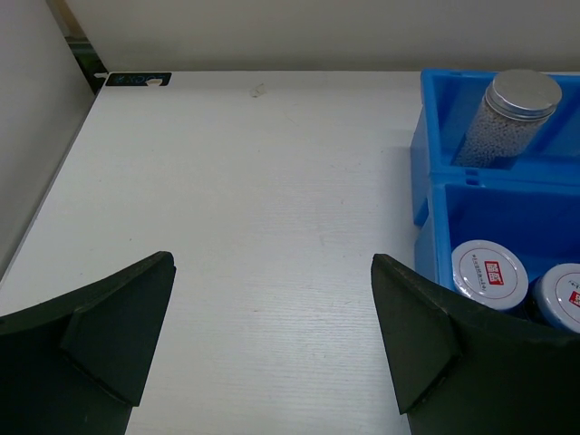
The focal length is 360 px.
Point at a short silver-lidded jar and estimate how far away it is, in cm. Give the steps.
Pixel: (520, 100)
Edge pixels: (479, 109), (533, 136)
Apparent size = √((533 − 479)² + (136 − 109)²) = 60 px
True size ≈ 5.5 cm
Distance from the camera = focal length × true size / apparent size = 360 × 5.5 / 60 = 33.0 cm
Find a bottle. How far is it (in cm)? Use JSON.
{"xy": [490, 275], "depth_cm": 28.4}
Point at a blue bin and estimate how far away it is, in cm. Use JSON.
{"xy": [451, 92], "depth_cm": 40.8}
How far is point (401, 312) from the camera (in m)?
0.110
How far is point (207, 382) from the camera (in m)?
0.346
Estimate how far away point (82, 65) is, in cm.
61.9
